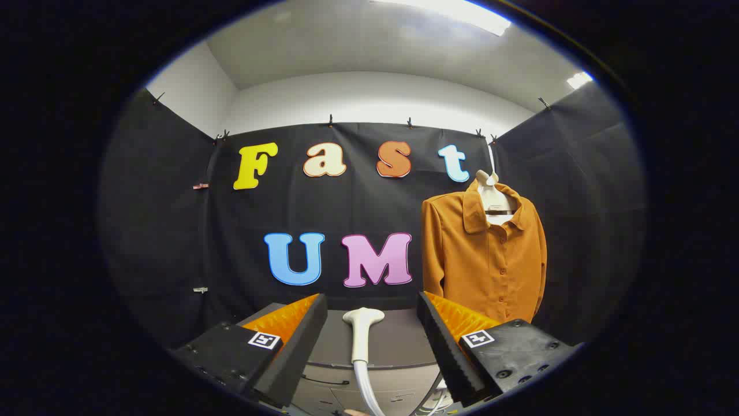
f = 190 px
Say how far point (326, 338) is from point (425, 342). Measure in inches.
9.5 inches
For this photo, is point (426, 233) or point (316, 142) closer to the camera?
point (426, 233)
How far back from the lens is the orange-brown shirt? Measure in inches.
16.0 inches
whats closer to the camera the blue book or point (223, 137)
not visible
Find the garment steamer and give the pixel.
(362, 338)
